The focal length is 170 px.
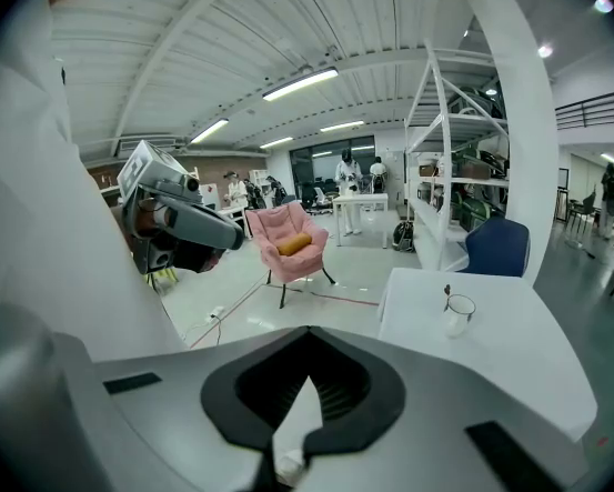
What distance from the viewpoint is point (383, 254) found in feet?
7.478

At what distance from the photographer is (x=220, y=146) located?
4732 mm

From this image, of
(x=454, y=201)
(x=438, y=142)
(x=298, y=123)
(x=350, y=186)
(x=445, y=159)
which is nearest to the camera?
(x=445, y=159)

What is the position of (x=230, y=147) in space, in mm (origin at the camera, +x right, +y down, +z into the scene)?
(-2621, -3356, 5006)

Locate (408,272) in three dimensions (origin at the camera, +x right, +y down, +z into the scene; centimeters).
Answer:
(43.5, 11.4, 64.9)

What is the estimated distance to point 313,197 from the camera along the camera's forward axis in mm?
5422

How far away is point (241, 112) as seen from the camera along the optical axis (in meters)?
3.202

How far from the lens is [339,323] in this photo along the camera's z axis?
4.206ft

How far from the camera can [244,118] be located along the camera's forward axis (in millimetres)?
3520

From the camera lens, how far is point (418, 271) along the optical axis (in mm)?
640

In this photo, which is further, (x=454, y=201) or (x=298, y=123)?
(x=298, y=123)

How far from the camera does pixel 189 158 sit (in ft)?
13.274

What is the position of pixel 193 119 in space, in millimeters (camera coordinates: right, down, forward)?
(-2564, -2839, 2863)

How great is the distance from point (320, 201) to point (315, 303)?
4.329m

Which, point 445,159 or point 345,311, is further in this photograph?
point 345,311

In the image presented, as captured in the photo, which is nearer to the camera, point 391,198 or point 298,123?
point 298,123

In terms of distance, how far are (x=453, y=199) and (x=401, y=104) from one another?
12.644 feet

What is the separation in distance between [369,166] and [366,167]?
3.34 inches

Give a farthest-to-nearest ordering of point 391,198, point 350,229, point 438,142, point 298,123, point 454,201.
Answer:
point 391,198 → point 298,123 → point 350,229 → point 438,142 → point 454,201

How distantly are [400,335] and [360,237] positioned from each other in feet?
9.186

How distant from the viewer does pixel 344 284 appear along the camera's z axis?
5.840 ft

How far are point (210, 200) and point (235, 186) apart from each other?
1082 mm

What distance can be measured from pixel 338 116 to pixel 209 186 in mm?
4230
